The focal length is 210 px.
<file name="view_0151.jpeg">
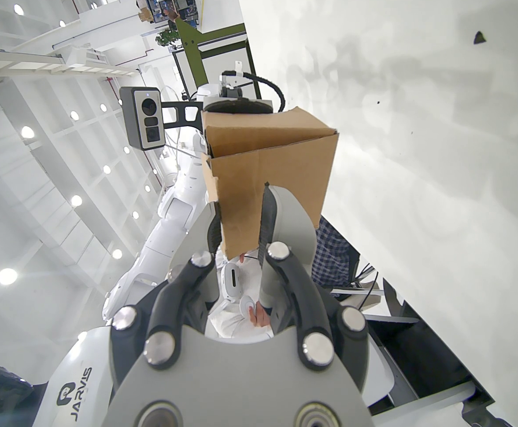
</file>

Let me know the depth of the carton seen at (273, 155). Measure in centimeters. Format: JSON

{"estimate_cm": 13.3}

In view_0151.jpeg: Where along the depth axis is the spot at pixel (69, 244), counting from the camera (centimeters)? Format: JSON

{"estimate_cm": 365.8}

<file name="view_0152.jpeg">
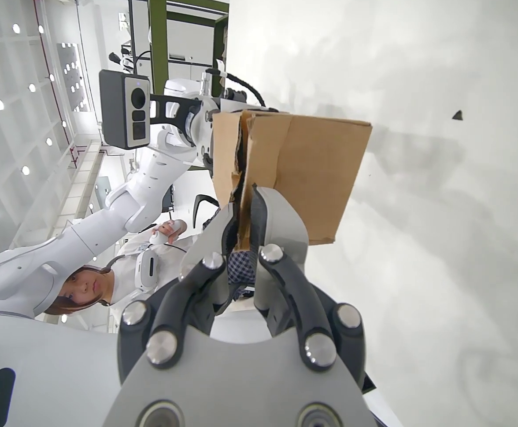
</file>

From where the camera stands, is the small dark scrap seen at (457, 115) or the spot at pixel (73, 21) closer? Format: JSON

{"estimate": "small dark scrap seen at (457, 115)"}

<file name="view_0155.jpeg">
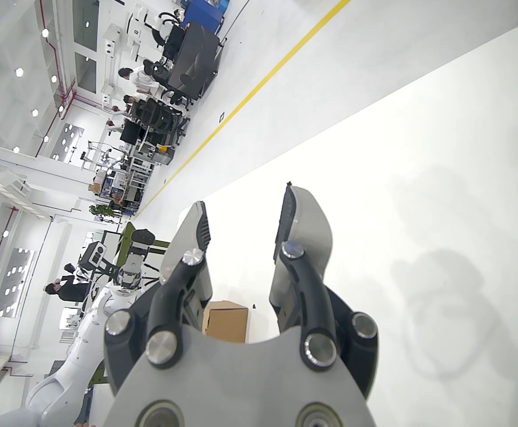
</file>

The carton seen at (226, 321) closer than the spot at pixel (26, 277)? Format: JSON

{"estimate": true}

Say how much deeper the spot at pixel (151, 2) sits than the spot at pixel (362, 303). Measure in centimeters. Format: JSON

{"estimate_cm": 333.7}

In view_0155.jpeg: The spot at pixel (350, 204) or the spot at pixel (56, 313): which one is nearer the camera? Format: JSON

{"estimate": "spot at pixel (350, 204)"}

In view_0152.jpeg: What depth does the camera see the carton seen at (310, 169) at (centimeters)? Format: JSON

{"estimate_cm": 13.3}

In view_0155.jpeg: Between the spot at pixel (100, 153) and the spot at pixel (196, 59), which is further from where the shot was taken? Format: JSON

{"estimate": "spot at pixel (100, 153)"}

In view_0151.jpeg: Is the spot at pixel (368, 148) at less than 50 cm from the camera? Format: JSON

{"estimate": true}

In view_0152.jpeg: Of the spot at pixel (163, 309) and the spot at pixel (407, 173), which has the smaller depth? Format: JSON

{"estimate": "spot at pixel (163, 309)"}

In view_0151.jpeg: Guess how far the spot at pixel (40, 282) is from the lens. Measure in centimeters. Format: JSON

{"estimate_cm": 320.5}

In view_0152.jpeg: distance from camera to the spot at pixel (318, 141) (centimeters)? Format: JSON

{"estimate_cm": 12.7}

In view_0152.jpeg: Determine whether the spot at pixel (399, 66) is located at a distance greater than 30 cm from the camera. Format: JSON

{"estimate": false}

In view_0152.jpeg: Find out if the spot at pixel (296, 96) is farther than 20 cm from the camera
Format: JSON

{"estimate": true}

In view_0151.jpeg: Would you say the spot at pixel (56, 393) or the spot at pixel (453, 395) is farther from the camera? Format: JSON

{"estimate": "spot at pixel (453, 395)"}

